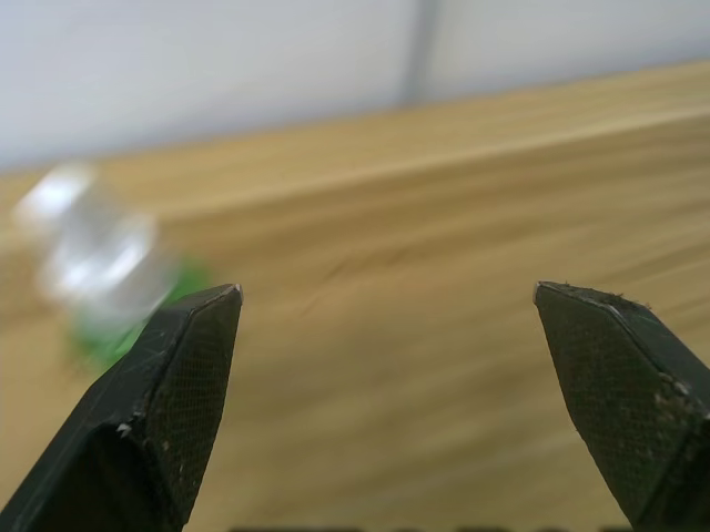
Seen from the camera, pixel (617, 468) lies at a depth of 71 mm.
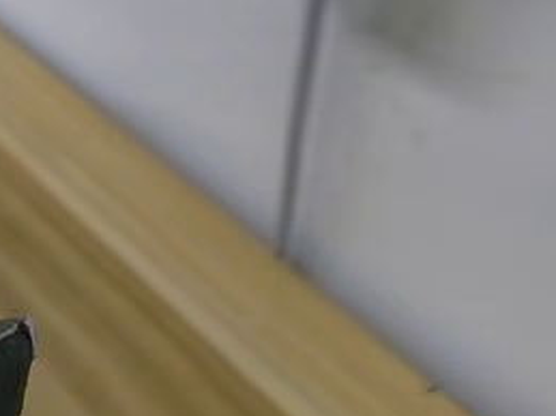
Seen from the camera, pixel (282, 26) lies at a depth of 340 mm.
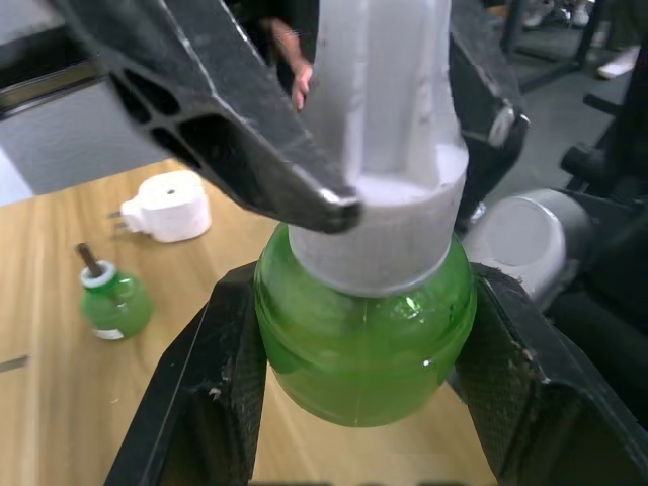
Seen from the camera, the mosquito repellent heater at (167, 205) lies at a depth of 350 mm.
